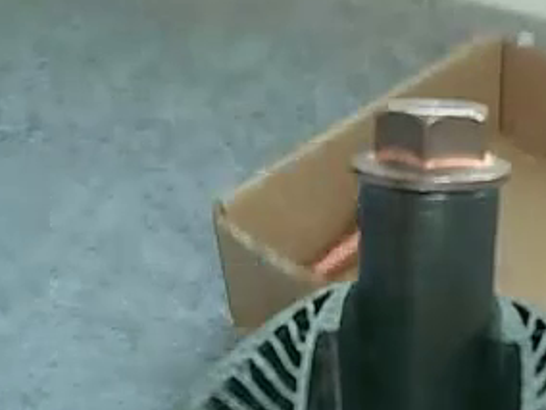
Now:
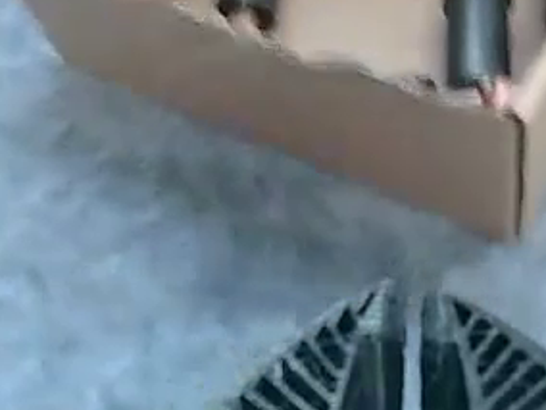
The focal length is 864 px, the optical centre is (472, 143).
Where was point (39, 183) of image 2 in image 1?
out of view
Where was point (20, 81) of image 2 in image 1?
[195, 334]
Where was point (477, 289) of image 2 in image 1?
out of view
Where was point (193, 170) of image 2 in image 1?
out of view
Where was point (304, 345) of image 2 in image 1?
on the gripper
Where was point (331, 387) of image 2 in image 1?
on the gripper
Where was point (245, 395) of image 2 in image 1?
on the gripper
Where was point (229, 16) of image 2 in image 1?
hidden
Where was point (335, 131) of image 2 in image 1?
out of view
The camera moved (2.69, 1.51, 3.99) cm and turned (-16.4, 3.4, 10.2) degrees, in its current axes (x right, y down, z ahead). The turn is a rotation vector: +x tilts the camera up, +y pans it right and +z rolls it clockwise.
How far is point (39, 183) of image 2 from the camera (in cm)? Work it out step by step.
In image 1: out of view, so can't triangulate
Estimated depth ≈ 22.9 cm
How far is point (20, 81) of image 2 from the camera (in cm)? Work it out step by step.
In image 1: (195, 334)
Lens distortion: small
Corrected for the turn = (195, 334) rotated by (16.4, -3.4, -10.2) degrees = (163, 136)
Shift in x = 163 − 20 = 143 px
Pixels from centre = 163 − 472 = -309 px
Depth = (focal length × move right − pixels from centre × move ahead) ÷ shift = (864 × 2.69 − (-309) × 3.99) ÷ 143 = (2324.16 − (-1232.91)) ÷ 143 = 3557.07 ÷ 143 = 24.9 cm
